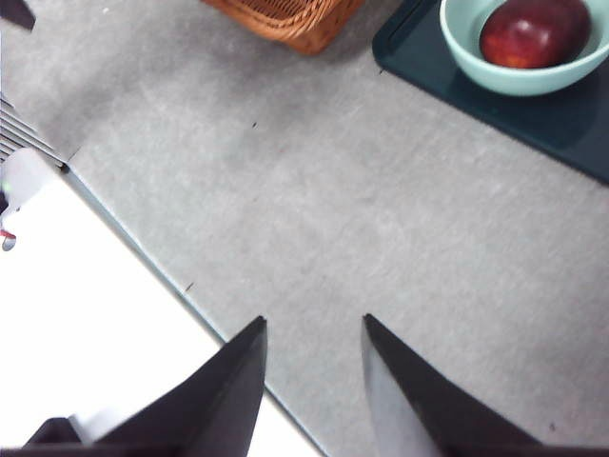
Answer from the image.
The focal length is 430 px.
> Should a centred tool travel towards or away from the left side of the frame to grab the plum at (535,30)?
Away from.
> From the wrist camera's view, if the gripper slides right, is it moving toward or away from the plum at (535,30)?
Toward.
